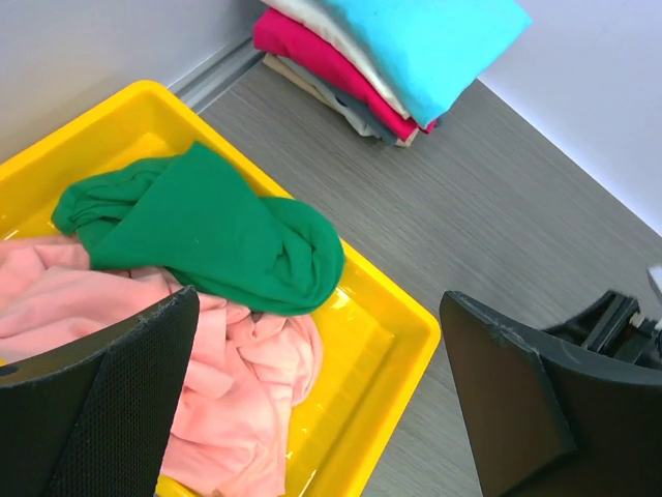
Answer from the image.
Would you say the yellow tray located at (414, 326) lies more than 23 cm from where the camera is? Yes
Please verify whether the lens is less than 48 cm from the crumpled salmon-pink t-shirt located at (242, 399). Yes
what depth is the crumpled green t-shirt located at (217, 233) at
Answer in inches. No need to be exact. 13 in
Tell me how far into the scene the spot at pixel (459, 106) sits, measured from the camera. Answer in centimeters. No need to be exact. 62 cm
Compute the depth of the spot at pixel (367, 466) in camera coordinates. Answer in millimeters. 328 mm
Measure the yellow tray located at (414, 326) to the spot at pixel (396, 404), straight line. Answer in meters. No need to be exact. 0.08 m
